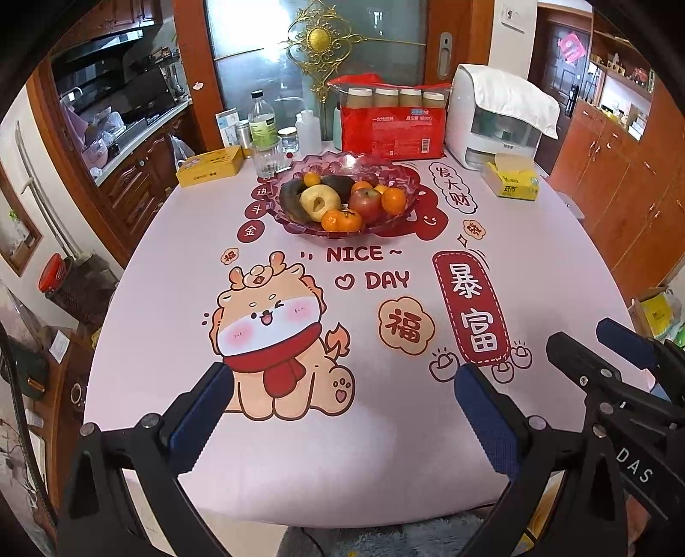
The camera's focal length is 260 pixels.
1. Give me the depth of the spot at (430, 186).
about 21.5 inches
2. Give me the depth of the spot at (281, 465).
about 10.0 inches
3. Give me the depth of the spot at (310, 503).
about 8.9 inches
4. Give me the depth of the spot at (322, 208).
about 17.0 inches
